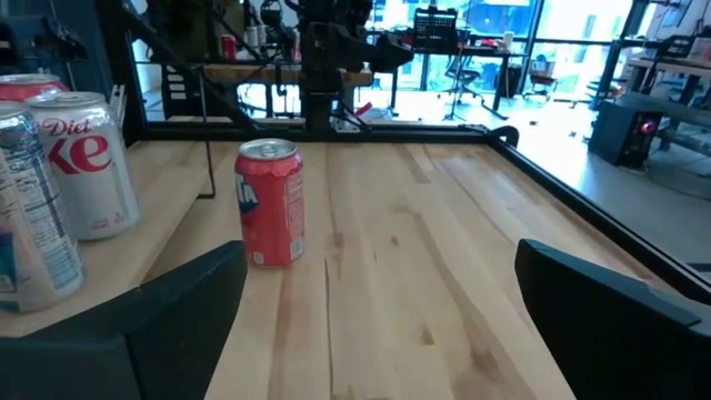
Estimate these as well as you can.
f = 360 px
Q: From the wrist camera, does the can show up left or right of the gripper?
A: Left.
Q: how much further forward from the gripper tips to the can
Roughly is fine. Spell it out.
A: Twenty-two centimetres.
